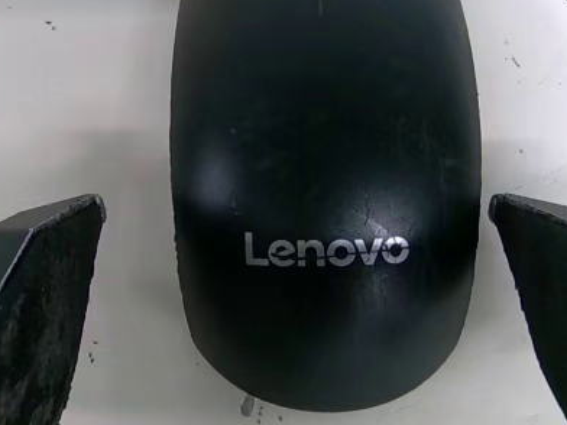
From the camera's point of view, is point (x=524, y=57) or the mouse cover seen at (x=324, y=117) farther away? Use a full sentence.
In terms of distance to the camera, between the mouse cover seen at (x=324, y=117) and point (x=524, y=57) the larger belongs to point (x=524, y=57).
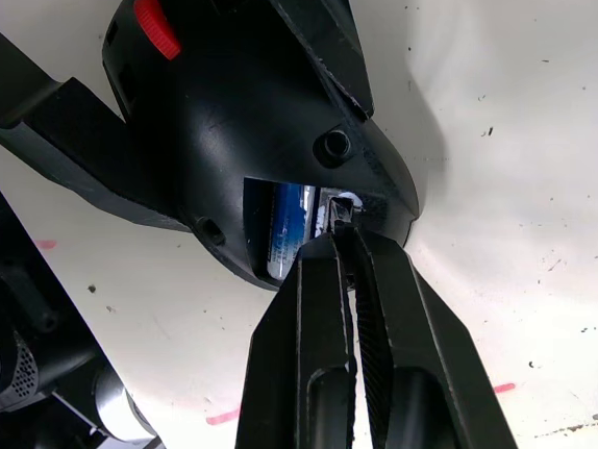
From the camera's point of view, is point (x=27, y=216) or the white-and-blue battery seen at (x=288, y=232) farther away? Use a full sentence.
In terms of distance to the camera, between the white-and-blue battery seen at (x=288, y=232) and point (x=27, y=216) the larger belongs to point (x=27, y=216).
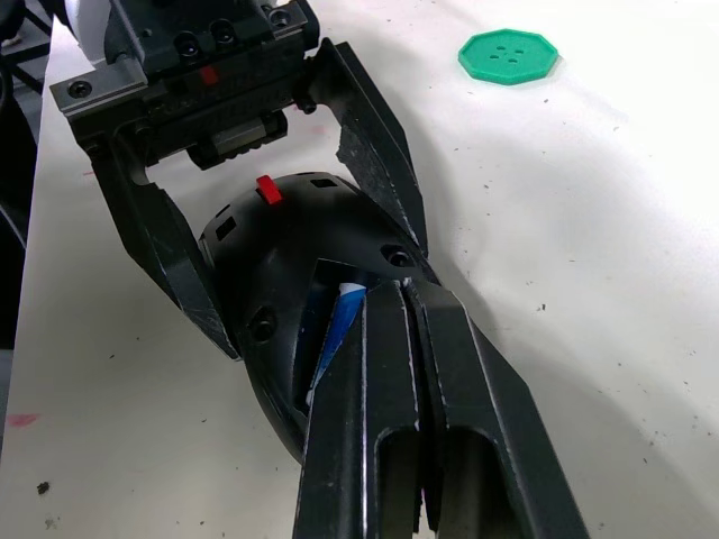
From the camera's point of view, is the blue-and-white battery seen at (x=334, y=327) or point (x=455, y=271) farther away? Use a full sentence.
In terms of distance to the camera, between point (x=455, y=271) and the blue-and-white battery seen at (x=334, y=327) the larger belongs to point (x=455, y=271).
